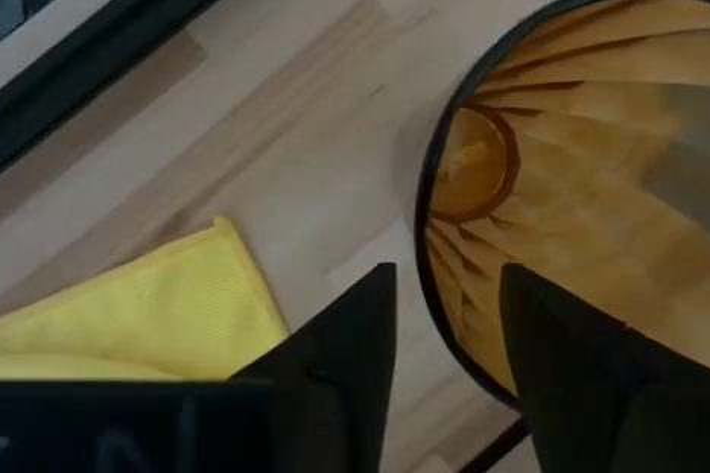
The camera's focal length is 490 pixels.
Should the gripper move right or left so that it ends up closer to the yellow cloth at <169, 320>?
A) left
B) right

A

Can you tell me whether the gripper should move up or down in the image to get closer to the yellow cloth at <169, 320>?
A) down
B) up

A

